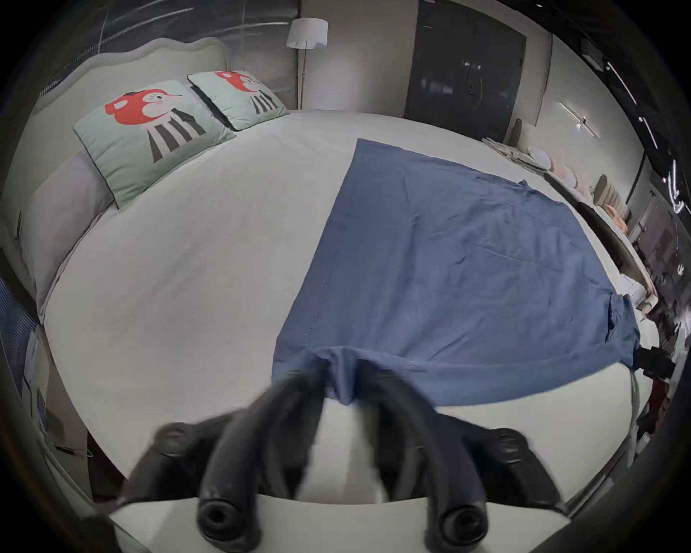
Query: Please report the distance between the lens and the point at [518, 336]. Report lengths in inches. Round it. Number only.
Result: 6
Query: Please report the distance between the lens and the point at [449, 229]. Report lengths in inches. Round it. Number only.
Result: 9
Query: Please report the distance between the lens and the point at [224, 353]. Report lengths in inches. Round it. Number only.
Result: 5
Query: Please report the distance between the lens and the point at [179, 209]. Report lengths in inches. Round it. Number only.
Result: 9
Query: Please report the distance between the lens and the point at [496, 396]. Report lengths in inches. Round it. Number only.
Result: 5
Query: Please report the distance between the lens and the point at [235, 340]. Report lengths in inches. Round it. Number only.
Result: 5
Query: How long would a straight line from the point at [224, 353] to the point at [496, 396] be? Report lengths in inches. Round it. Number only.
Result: 8
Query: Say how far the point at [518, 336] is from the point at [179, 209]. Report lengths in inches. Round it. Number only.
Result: 18
